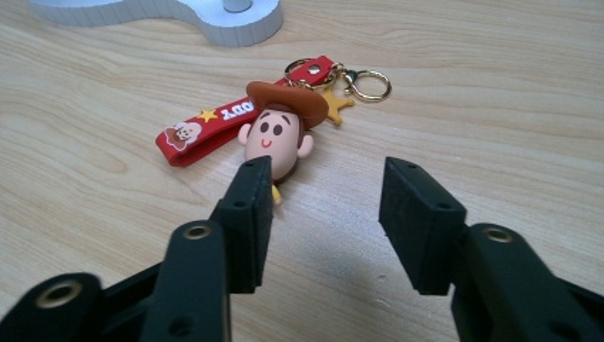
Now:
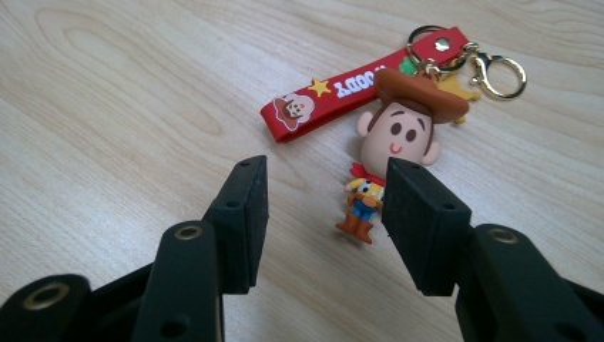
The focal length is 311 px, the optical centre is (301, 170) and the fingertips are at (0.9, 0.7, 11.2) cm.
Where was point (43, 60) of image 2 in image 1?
out of view
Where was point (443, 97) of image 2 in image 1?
[301, 94]
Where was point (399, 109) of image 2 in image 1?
[266, 111]
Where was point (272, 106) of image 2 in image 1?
[164, 134]
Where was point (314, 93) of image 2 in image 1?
[202, 120]
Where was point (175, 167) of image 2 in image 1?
[80, 206]
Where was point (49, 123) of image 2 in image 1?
out of view
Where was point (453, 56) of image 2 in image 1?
[323, 75]
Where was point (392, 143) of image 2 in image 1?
[262, 139]
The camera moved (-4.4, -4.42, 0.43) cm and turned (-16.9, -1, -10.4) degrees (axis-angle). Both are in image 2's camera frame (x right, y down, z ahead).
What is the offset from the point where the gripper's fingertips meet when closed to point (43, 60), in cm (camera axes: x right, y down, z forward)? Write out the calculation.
Match in image 1: out of view, so can't triangulate
Estimated depth: about 15.7 cm
Right of the camera: about -13.2 cm
Down from the camera: about -5.6 cm
Offset = (right, down, depth) - fingertips = (-13.2, -5.6, 15.7) - (0.9, 0.7, 11.2) = (-14.1, -6.3, 4.5) cm
Between the fingers? no
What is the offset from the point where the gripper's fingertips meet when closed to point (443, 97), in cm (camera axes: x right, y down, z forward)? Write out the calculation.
Match in image 1: (301, 94)
Lens distortion: small
With the camera's turn undone = (301, 94) rotated by (16.9, 1, 10.4) degrees = (331, -12)
Shift in x = 331 - 443 = -112 px
Pixels from centre = 331 - 301 = 30 px
Depth = (focal length * move right - pixels from centre * move ahead) / shift = (311 * (-4.4) - 30 * 0.43) / (-112) = (-1368.4 - 12.9) / (-112) = -1381.3 / (-112) = 12.3 cm
Right of the camera = (x - centre x) * depth / focal length = (443 - 301) * 12.3 / 311 = 5.6 cm
Down from the camera = (y - centre y) * depth / focal length = (97 - 170) * 12.3 / 311 = -2.9 cm
Offset = (right, down, depth) - fingertips = (5.6, -2.9, 12.3) - (0.9, 0.7, 11.2) = (4.7, -3.6, 1.1) cm
Between the fingers? no
